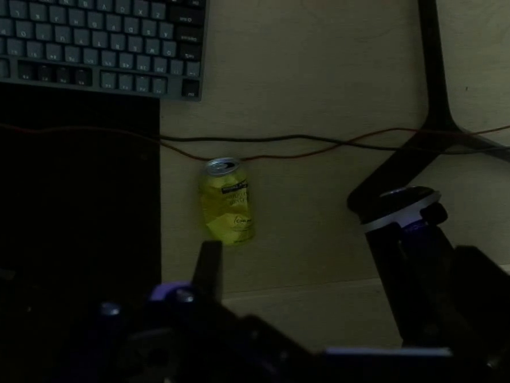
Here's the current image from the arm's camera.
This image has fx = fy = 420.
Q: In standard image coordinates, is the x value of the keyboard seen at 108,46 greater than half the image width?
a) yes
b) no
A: b) no
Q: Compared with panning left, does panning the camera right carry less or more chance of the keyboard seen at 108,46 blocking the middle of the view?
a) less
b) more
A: a) less
